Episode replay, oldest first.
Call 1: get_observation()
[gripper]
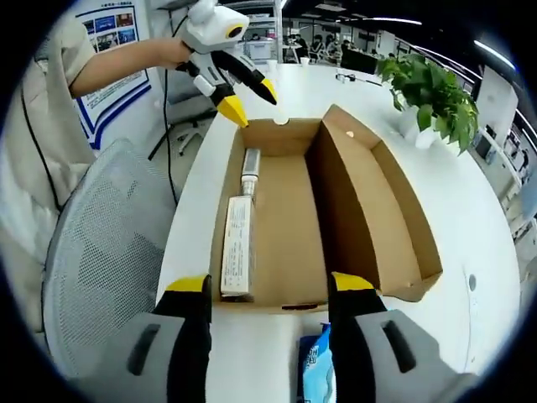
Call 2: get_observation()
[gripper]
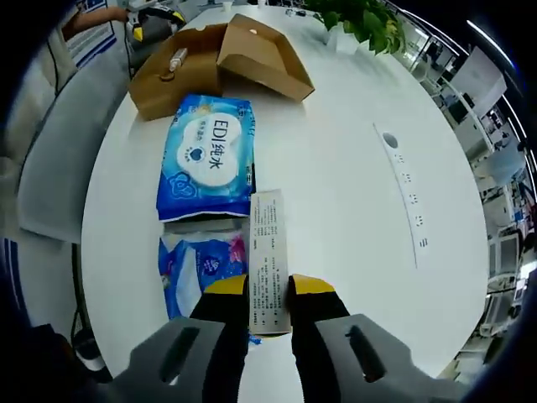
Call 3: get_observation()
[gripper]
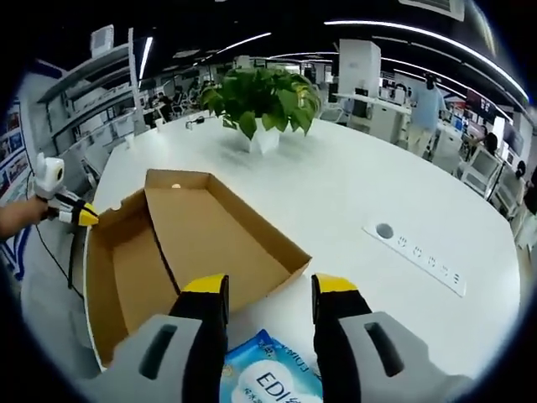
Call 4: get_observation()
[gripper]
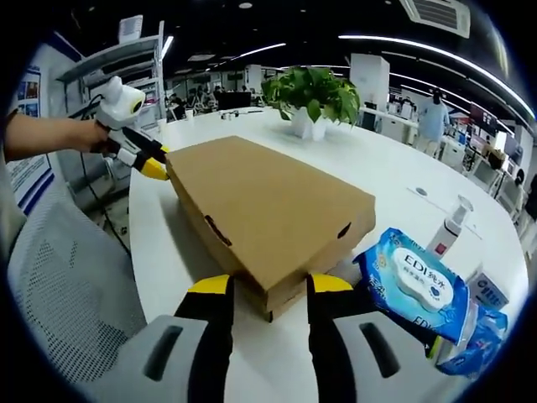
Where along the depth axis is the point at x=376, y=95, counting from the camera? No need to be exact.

It's roughly 3823 mm from the lens.

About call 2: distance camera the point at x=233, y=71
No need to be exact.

Depth: 197 mm.

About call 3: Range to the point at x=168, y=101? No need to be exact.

About 4279 mm.

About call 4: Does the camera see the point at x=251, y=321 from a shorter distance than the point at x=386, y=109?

Yes.

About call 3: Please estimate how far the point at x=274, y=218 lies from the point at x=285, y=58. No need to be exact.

The distance is about 6459 mm.

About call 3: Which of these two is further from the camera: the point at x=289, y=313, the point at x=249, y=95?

The point at x=249, y=95 sits farther back.

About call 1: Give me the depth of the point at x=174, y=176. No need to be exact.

1465 mm or so.

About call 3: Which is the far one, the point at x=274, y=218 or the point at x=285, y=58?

I think the point at x=285, y=58.

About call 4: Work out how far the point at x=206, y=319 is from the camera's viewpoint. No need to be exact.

The camera is 61 mm from the point at x=206, y=319.

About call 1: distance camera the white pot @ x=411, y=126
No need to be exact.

The white pot @ x=411, y=126 sits about 374 mm away.

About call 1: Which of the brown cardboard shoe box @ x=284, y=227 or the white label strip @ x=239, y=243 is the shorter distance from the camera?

The white label strip is the nearer one.

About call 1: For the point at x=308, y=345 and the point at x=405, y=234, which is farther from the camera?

I'd go with the point at x=405, y=234.

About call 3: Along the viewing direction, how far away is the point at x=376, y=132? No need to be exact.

Depth: 2364 mm.

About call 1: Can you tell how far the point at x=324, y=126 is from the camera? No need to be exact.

Looks like 279 mm.

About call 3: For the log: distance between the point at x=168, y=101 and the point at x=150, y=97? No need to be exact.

About 935 mm.

